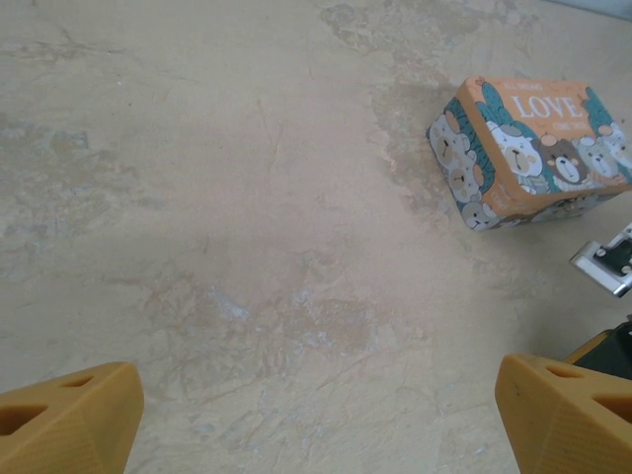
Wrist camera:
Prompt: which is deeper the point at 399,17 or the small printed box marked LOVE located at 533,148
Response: The point at 399,17

